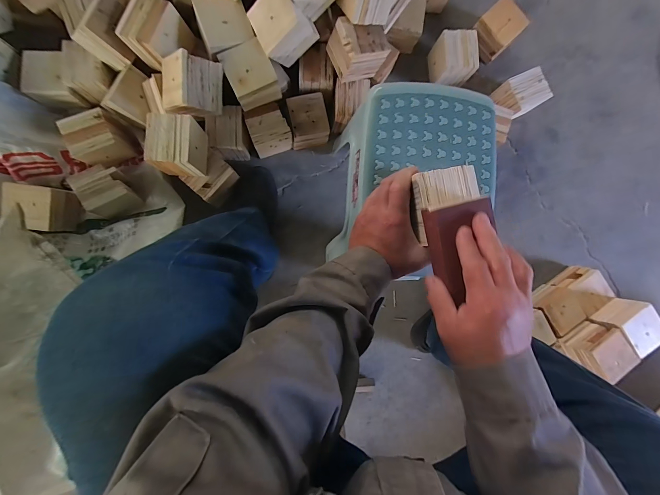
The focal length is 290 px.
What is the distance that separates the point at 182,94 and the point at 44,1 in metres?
0.448

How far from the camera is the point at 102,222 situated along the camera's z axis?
733 mm

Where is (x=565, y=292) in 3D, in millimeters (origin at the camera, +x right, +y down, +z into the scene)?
(585, 111, 716)

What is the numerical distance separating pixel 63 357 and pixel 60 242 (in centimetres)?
71.1

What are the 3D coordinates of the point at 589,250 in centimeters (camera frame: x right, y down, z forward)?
(74.0, 0.9, 82.3)

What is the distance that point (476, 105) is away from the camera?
464 millimetres

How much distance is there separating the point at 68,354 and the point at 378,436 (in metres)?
0.760

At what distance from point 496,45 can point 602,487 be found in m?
0.892

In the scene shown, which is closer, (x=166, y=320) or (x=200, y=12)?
(x=166, y=320)

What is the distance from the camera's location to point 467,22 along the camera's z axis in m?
0.784

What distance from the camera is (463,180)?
365 mm

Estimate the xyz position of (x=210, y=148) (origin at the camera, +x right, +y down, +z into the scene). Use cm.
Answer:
(-27.4, -22.8, 66.1)

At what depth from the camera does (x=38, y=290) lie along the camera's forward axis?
0.562 metres

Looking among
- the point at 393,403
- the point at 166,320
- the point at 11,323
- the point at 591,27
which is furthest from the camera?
the point at 591,27

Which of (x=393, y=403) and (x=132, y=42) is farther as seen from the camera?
(x=393, y=403)

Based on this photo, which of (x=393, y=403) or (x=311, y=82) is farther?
(x=393, y=403)

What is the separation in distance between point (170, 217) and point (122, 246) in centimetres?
14.3

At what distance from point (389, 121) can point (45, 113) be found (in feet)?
2.751

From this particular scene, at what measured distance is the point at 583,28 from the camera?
83.2 cm

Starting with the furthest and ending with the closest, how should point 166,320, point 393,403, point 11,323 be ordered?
1. point 393,403
2. point 11,323
3. point 166,320

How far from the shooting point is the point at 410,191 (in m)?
0.373

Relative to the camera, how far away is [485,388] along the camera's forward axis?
10.70 inches

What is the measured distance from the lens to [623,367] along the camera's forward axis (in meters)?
0.640
